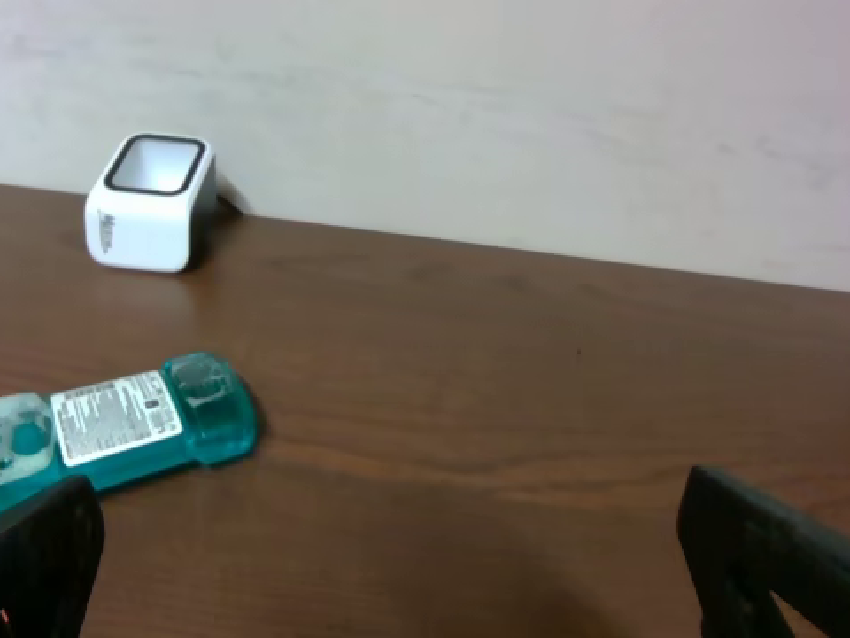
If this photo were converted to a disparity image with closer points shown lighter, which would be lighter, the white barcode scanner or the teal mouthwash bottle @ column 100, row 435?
The teal mouthwash bottle
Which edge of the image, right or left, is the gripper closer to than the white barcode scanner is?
Right
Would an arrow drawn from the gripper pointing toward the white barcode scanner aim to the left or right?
Left
